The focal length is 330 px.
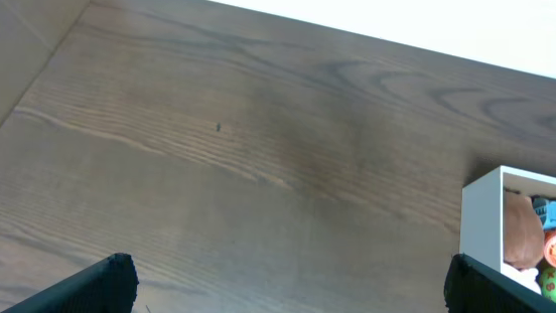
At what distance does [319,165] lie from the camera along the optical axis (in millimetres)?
541

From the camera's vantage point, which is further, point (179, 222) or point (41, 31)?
point (41, 31)

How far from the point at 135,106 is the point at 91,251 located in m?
0.253

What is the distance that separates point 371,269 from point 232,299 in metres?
0.205

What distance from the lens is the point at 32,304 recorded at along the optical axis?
0.065 metres

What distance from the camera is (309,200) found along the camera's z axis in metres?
0.517

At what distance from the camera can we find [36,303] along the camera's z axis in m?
0.065

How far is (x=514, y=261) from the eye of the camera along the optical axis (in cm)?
41.1

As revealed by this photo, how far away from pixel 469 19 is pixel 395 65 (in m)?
0.141

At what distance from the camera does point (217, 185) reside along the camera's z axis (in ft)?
1.734

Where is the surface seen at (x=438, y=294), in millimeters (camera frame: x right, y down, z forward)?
(230, 198, 462)

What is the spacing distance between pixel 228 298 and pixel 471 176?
16.99 inches

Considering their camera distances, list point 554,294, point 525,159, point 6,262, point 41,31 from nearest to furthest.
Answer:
point 554,294 → point 6,262 → point 525,159 → point 41,31

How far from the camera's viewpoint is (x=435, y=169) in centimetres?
53.8

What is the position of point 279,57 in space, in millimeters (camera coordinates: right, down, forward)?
(3, -190, 630)

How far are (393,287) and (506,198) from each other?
0.197 m

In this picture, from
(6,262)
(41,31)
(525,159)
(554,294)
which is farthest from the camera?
(41,31)

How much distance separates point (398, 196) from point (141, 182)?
41.4 cm

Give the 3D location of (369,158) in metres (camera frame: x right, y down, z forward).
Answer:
(0.153, 0.003, 0.546)

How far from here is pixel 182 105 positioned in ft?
1.932

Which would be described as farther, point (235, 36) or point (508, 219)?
point (235, 36)

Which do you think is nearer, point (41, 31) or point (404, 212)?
point (404, 212)

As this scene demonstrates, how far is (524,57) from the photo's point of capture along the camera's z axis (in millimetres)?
592
